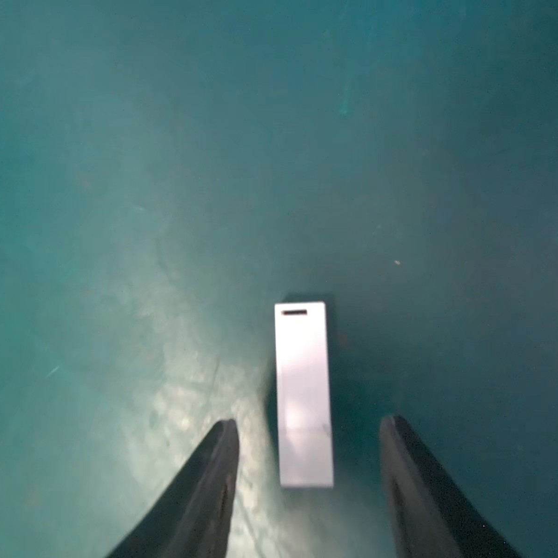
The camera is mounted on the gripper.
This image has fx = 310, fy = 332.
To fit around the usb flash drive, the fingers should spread 1.8 cm.
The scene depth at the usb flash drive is 10.4 cm.
